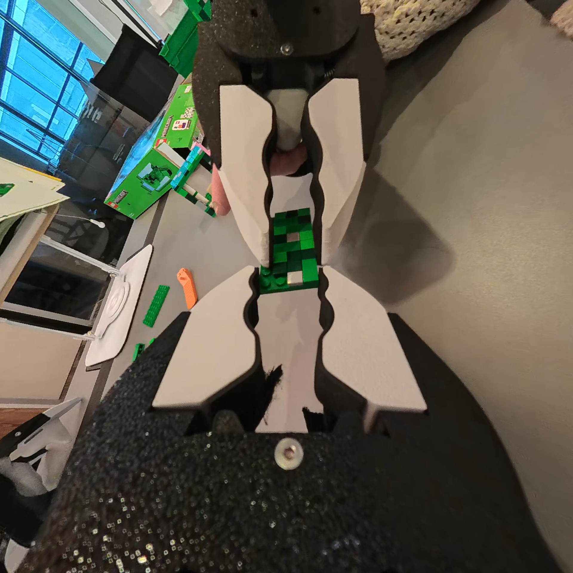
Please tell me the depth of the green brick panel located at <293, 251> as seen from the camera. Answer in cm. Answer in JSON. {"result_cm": 13.7}
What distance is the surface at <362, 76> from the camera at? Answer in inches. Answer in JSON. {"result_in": 4.7}
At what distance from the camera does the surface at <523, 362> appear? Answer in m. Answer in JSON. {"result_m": 0.107}
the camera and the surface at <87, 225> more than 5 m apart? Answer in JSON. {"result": false}
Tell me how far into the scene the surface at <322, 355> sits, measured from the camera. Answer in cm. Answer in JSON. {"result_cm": 7.6}
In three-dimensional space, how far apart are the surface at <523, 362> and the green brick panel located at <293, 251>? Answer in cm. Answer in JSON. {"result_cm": 11.9}
